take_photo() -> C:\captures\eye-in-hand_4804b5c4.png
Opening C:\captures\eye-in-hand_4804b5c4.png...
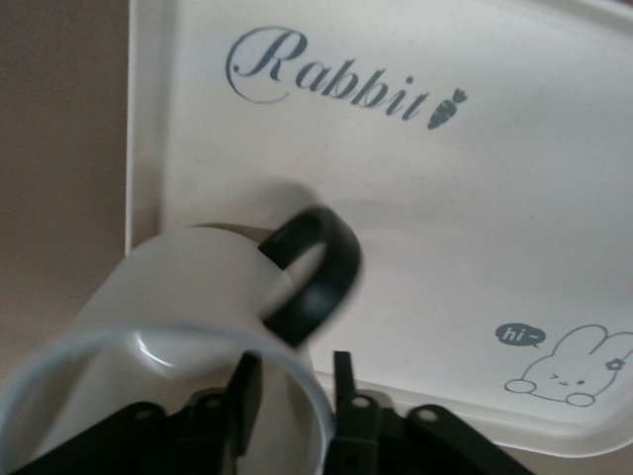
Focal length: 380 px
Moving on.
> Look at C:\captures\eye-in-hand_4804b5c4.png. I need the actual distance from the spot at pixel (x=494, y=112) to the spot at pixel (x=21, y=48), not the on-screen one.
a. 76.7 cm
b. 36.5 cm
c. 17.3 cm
c
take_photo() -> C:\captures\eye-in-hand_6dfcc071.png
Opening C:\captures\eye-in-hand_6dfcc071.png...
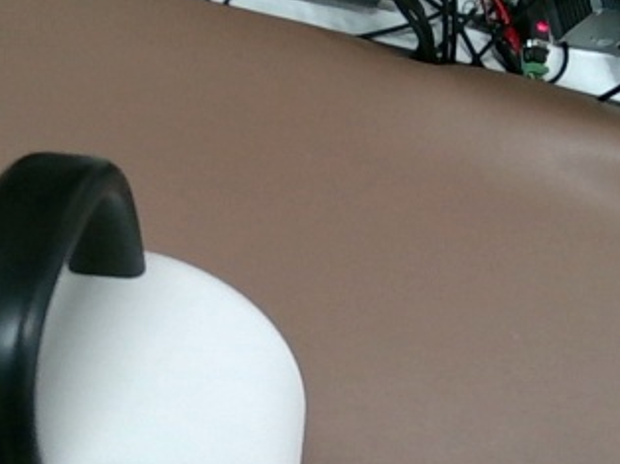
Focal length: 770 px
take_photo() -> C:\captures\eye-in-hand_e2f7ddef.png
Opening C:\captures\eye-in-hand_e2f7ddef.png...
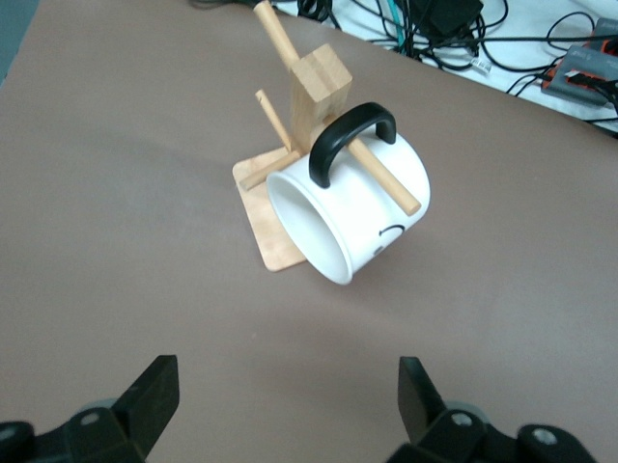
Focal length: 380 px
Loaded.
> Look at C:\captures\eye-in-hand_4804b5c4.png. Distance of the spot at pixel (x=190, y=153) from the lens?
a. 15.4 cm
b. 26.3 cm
a
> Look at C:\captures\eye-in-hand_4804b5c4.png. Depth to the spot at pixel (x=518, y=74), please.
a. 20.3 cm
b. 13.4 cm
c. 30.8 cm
b
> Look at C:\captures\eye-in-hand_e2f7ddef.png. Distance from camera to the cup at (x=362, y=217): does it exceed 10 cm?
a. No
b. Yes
b
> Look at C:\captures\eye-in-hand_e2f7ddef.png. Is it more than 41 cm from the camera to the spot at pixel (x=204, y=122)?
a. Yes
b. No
a
